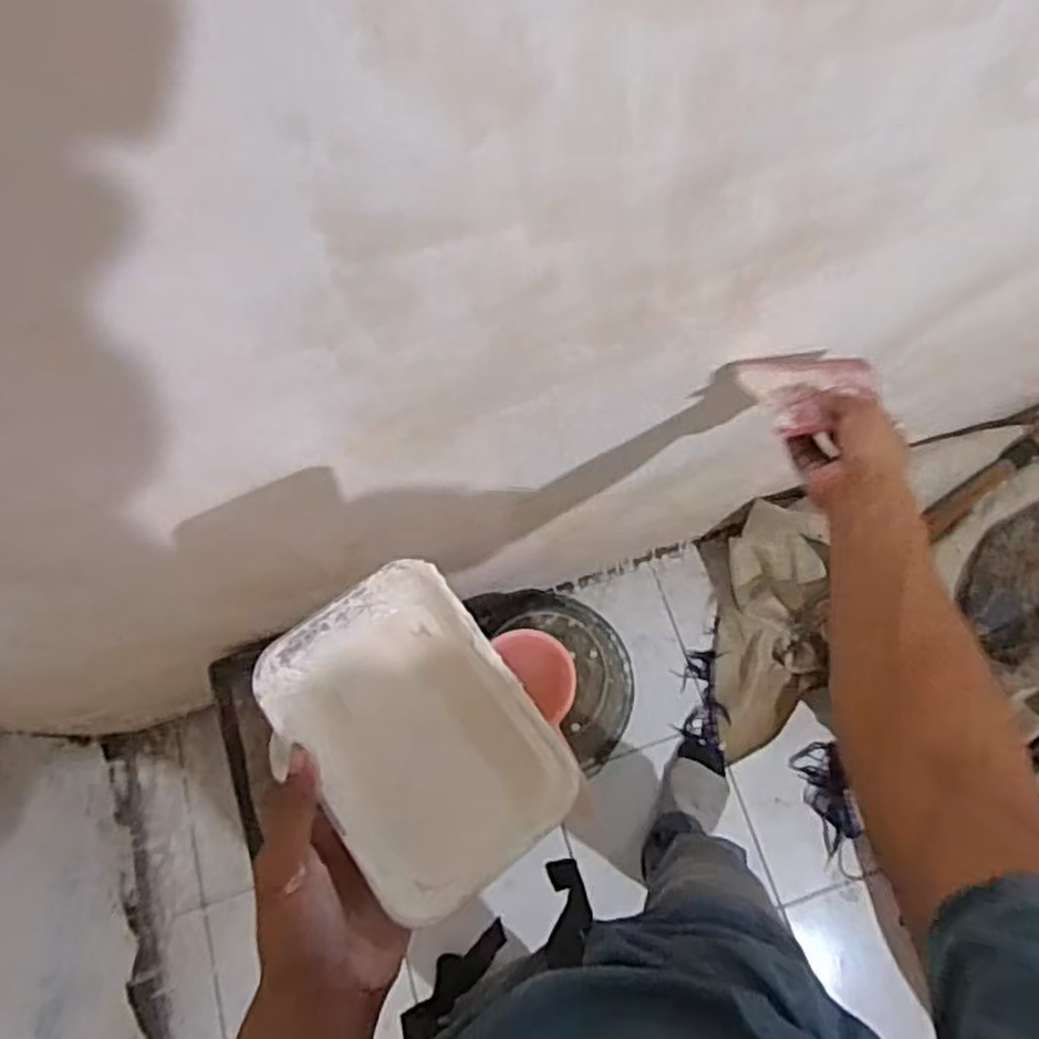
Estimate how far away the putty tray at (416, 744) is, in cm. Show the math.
Edges: (314, 614), (508, 871)
Actual span ≈ 18.0 cm
Apparent span = √((508 - 314)² + (871 - 614)²) = 322 px
Focal length ≈ 780 px
Depth = focal length · actual span / apparent span = 780 · 18.0 / 322 = 43.6 cm
